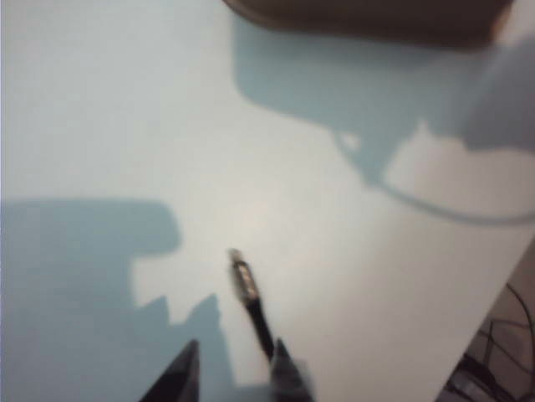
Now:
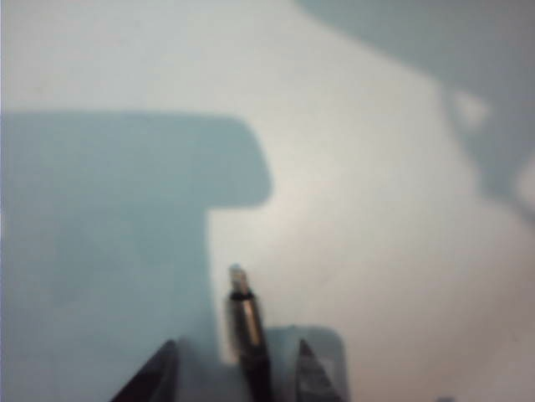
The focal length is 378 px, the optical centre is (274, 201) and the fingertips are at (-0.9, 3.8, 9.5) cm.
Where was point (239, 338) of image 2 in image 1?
[240, 287]
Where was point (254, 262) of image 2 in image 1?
[241, 245]
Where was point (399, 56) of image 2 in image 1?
[305, 116]
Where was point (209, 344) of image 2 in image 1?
[223, 296]
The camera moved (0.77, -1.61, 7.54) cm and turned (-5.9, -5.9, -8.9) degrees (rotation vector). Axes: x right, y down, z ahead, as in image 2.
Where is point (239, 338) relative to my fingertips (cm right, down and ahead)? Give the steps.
In image 1: (240, 287)
Lens distortion: small
With the camera's turn undone = (240, 287) rotated by (5.9, 5.9, 8.9) degrees = (270, 243)
Disparity in y = 243 − 338 = -95 px
Pixels from centre = 243 − 201 = 42 px
Depth = (focal length × move down − pixels from centre × move ahead) ÷ disparity = (378 × (-1.61) − 42 × 7.54) ÷ (-95) = (-608.58 − 316.68) ÷ (-95) = -925.26 ÷ (-95) = 9.7 cm
Right of the camera = (x − centre x) × depth ÷ focal length = (239 − 274) × 9.7 ÷ 378 = -0.9 cm
Down from the camera = (y − centre y) × depth ÷ focal length = (338 − 201) × 9.7 ÷ 378 = 3.5 cm
Offset = (right, down, depth) − fingertips = (-0.9, 3.5, 9.7) − (-0.9, 3.8, 9.5) = (0.0, -0.3, 0.2) cm
Between the fingers? yes
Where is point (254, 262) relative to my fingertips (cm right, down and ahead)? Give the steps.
In image 1: (241, 245)
Lens distortion: small
With the camera's turn undone = (241, 245) rotated by (5.9, 5.9, 8.9) degrees = (277, 203)
Disparity in y = 203 − 262 = -59 px
Pixels from centre = 203 − 201 = 2 px
Depth = (focal length × move down − pixels from centre × move ahead) ÷ disparity = (378 × (-1.61) − 2 × 7.54) ÷ (-59) = (-608.58 − 15.08) ÷ (-59) = -623.66 ÷ (-59) = 10.6 cm
Right of the camera = (x − centre x) × depth ÷ focal length = (254 − 274) × 10.6 ÷ 378 = -0.6 cm
Down from the camera = (y − centre y) × depth ÷ focal length = (262 − 201) × 10.6 ÷ 378 = 1.7 cm
Offset = (right, down, depth) − fingertips = (-0.6, 1.7, 10.6) − (-0.9, 3.8, 9.5) = (0.3, -2.1, 1.1) cm
Between the fingers? no
